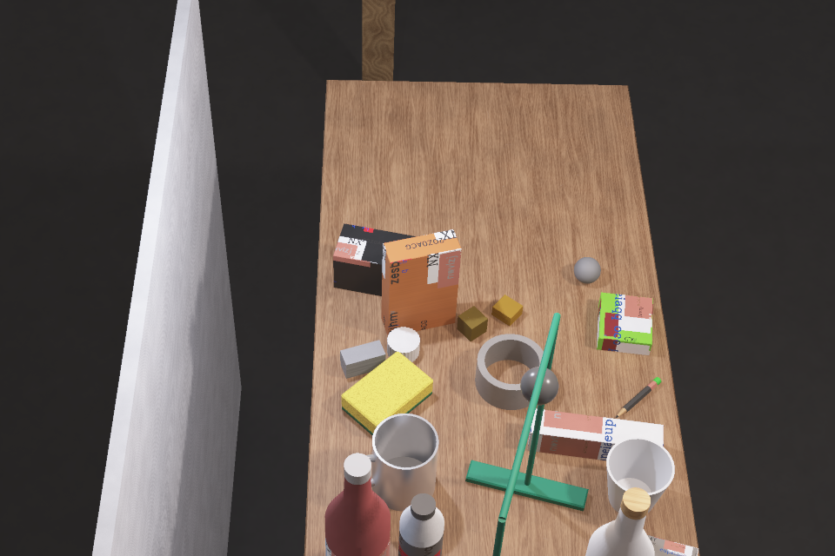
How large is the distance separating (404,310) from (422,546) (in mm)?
391

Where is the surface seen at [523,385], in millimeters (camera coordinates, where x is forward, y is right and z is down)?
(1557, 117, 119)

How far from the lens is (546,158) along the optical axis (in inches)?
88.72

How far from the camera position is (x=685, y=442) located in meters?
3.011

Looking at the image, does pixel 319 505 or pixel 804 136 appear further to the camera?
pixel 804 136

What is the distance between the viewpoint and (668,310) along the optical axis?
324.0 centimetres

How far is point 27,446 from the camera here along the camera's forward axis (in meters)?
2.951

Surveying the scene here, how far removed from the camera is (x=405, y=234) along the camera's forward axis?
204.2cm

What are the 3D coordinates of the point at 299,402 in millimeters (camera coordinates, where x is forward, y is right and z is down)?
(3044, -255, 270)

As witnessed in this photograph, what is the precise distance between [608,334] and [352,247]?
0.386 meters

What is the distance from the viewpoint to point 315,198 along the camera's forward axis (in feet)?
11.243

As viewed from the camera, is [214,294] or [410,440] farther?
[214,294]

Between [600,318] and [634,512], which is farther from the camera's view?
[600,318]

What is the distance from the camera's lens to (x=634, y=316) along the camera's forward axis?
201.8 cm

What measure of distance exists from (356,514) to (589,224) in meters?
0.766

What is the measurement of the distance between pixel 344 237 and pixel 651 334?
46.1 cm

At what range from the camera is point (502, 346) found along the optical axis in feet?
6.457
